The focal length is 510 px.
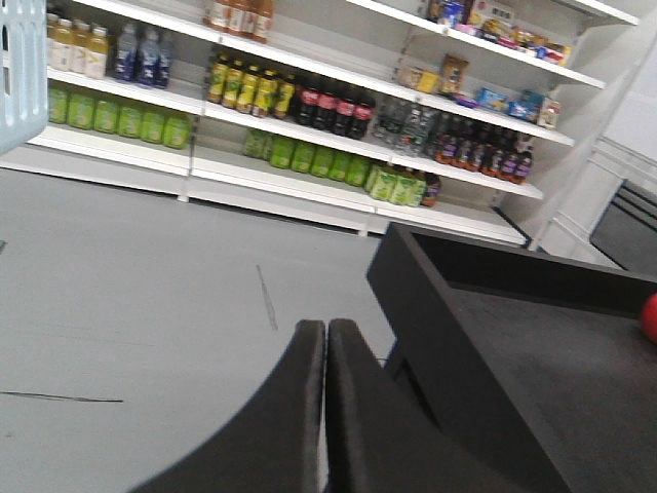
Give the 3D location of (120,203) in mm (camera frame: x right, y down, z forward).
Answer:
(-867, -110, 2150)

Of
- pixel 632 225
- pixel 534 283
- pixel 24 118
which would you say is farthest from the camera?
pixel 632 225

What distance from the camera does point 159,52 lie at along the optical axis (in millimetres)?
2201

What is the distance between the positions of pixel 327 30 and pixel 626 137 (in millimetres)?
1435

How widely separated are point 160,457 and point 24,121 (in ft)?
3.141

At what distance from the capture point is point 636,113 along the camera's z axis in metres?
2.152

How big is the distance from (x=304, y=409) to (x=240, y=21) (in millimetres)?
2391

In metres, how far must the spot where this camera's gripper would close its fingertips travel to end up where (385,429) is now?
0.048

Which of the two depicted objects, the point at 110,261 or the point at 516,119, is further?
the point at 516,119

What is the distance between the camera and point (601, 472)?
525 mm

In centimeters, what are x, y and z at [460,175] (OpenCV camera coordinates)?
(68.8, -28.4, 262.4)

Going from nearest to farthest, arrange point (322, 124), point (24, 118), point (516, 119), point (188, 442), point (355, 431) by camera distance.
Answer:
point (355, 431)
point (24, 118)
point (188, 442)
point (322, 124)
point (516, 119)

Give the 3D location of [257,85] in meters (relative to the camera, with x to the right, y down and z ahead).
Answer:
(-0.316, -0.655, 2.310)

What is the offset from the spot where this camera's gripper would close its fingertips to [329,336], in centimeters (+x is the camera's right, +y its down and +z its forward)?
(0.0, -0.8, -1.4)

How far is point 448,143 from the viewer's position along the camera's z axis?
262.9cm

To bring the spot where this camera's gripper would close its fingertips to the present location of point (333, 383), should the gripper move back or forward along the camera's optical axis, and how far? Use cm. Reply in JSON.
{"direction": "back", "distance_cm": 2.5}

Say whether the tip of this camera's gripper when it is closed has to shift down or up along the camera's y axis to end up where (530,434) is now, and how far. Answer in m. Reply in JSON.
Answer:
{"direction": "down", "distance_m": 0.146}

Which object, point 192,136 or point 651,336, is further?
point 192,136

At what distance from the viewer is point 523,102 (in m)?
2.813

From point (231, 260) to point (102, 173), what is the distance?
718mm

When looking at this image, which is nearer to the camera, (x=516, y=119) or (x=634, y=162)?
(x=634, y=162)

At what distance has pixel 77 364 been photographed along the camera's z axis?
133.2 cm

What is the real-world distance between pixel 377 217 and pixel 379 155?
1.038 ft

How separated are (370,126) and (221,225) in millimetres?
1017

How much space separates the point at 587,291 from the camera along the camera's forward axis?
0.869m

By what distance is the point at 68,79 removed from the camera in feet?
6.765

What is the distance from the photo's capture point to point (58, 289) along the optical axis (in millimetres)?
1566
